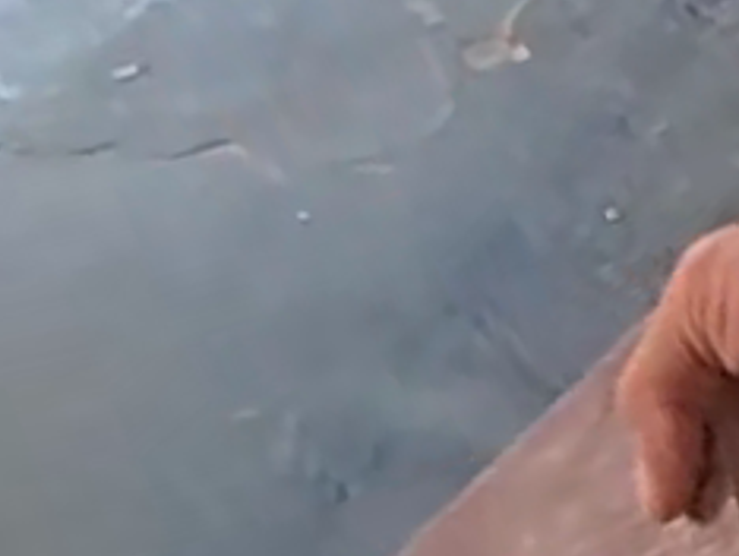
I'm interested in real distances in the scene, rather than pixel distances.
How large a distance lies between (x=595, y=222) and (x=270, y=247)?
1.097 feet

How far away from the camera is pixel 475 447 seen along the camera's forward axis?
1702mm

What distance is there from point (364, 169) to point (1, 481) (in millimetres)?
528

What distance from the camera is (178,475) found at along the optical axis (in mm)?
1686

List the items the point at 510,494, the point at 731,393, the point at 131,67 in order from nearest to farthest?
the point at 731,393, the point at 510,494, the point at 131,67

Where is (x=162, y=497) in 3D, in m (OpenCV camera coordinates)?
(-0.187, 0.199, 1.671)

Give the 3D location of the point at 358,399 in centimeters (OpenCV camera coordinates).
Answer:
(-1.0, 11.4, 173.4)

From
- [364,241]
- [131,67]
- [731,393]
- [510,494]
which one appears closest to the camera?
[731,393]

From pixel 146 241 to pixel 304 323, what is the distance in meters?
0.22

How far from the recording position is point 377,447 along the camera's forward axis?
171.0 centimetres

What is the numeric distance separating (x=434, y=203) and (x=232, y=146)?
10.25 inches

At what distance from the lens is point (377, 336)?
1.76 metres

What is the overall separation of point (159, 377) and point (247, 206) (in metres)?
0.27

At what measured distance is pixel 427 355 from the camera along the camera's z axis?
1.76 m

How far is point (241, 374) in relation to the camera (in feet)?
5.73

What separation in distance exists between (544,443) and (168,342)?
1312mm

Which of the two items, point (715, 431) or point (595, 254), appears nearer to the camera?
point (715, 431)

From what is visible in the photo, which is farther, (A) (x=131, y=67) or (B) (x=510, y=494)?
(A) (x=131, y=67)

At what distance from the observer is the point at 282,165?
1.98 meters

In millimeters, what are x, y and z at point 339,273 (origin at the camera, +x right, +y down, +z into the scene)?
(-30, -4, 1846)

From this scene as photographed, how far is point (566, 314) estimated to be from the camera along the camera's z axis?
5.940 ft

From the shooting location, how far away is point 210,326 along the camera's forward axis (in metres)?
1.80
